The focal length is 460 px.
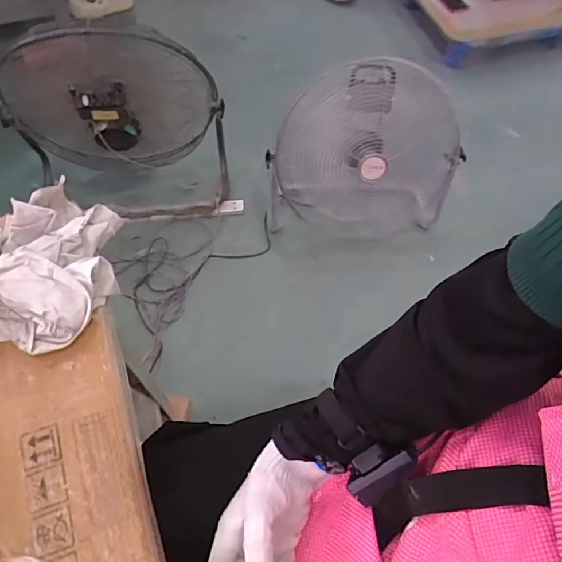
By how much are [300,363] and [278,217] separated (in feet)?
1.524

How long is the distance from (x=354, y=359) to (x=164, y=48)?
979 mm

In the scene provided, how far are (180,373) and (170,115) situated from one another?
31.13 inches

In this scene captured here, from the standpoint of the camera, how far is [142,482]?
410 millimetres

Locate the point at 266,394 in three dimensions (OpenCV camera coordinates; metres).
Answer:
(-0.038, 0.295, 1.191)

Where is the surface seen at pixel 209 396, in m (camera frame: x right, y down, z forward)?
(-0.185, 0.299, 1.186)

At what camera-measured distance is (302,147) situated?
1178mm

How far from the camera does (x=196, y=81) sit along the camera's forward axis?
128.8cm

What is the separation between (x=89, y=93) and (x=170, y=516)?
979 millimetres

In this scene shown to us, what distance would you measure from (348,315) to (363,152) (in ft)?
1.499

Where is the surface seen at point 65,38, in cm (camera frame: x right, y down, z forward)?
(-49.1, -55.2, 104.4)

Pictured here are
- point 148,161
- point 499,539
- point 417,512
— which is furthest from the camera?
point 148,161

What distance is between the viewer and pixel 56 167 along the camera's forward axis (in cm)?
142.6

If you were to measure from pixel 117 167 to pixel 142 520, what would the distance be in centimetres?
128.9

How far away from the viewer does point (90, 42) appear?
41.97 inches

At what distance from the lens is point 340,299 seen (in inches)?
52.74

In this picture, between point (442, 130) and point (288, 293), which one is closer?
point (442, 130)

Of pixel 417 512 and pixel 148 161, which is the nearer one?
pixel 417 512

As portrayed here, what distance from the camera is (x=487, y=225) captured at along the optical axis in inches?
55.39

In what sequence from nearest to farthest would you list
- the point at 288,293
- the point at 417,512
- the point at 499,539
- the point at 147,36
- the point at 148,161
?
the point at 499,539
the point at 417,512
the point at 147,36
the point at 288,293
the point at 148,161

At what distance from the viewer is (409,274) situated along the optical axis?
1370mm

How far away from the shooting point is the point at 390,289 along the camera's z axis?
1354 mm

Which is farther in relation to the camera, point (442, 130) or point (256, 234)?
point (256, 234)
